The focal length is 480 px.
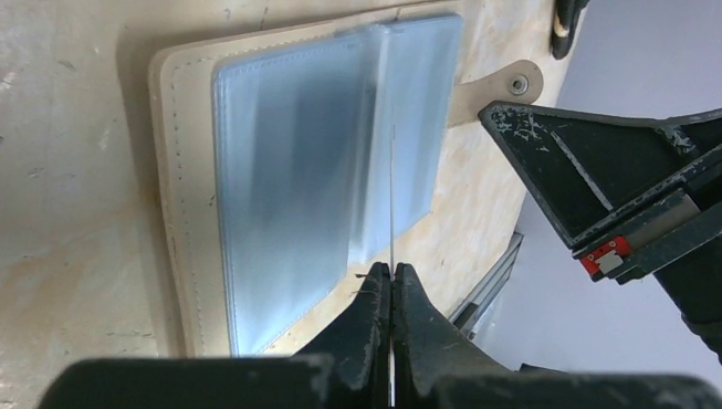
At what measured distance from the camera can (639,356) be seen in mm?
653

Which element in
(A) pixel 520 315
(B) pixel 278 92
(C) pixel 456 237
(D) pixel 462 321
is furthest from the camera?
(A) pixel 520 315

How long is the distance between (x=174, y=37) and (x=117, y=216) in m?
0.039

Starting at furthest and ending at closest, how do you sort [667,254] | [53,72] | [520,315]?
[520,315] → [667,254] → [53,72]

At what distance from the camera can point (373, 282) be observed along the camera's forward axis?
0.416ft

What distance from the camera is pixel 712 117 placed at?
18.3 cm

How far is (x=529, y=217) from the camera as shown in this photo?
0.684 metres

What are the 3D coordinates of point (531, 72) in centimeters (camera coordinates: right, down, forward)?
(8.2, -6.3, 22.5)

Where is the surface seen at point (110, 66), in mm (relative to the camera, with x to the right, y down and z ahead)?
(-46, -26, 92)

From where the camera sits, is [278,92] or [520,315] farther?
[520,315]

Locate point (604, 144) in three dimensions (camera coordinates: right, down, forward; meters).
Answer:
(0.109, -0.027, 0.207)

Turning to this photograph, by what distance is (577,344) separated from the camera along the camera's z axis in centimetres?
69.5

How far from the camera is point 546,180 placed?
21.9cm

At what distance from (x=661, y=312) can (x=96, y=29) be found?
0.730 m

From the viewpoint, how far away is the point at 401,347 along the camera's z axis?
8.4cm

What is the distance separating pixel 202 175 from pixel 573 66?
0.597 m

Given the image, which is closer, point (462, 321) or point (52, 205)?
point (52, 205)

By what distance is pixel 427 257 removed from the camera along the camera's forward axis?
1.036 ft

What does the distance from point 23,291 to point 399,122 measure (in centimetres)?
13.6

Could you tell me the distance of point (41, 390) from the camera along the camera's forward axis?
0.338 ft

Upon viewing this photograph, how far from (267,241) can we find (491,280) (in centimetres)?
48.6

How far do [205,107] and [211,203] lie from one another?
0.026m

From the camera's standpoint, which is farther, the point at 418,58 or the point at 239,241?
the point at 418,58
